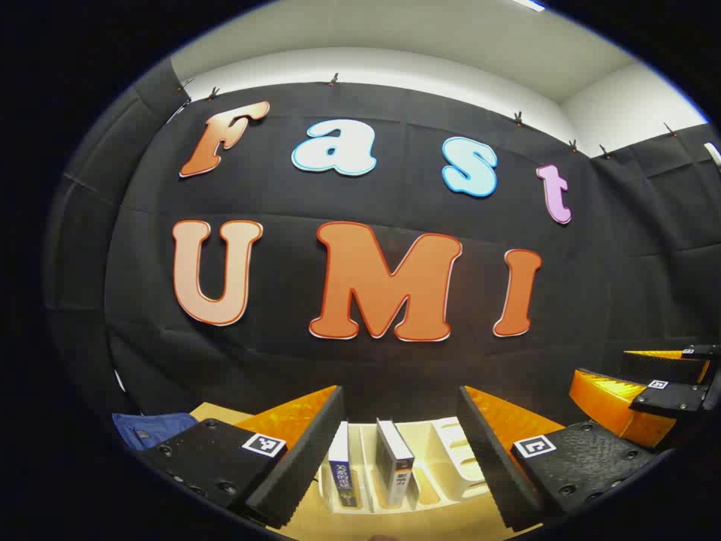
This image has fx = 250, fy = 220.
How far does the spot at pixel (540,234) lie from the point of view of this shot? 63.0 centimetres.
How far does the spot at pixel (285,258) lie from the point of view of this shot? 59.5 centimetres.
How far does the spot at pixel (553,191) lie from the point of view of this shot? 63.3 centimetres.
